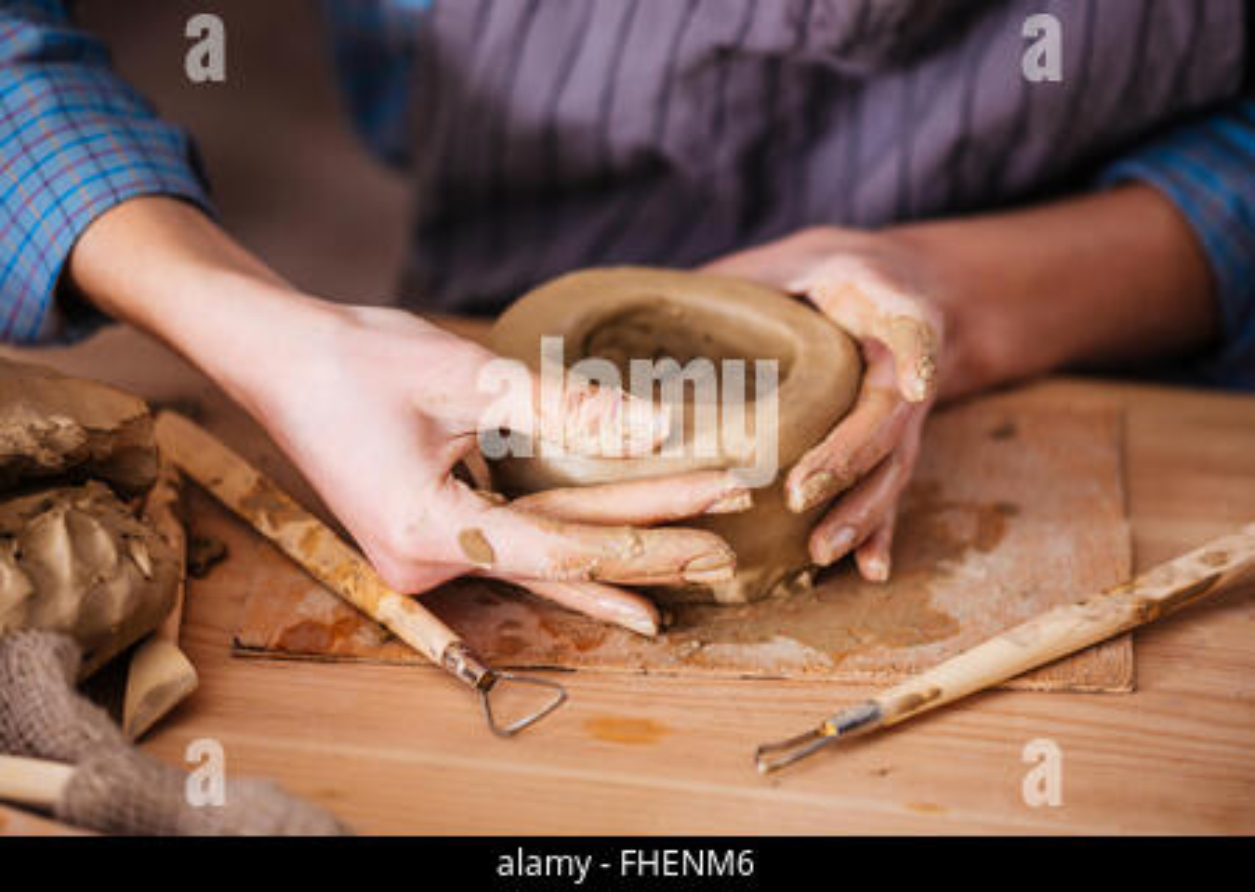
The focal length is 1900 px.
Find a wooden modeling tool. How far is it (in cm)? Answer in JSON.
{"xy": [336, 564], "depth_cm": 69.3}
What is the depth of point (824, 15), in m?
0.809
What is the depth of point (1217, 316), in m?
0.867
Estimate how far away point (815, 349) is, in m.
0.707
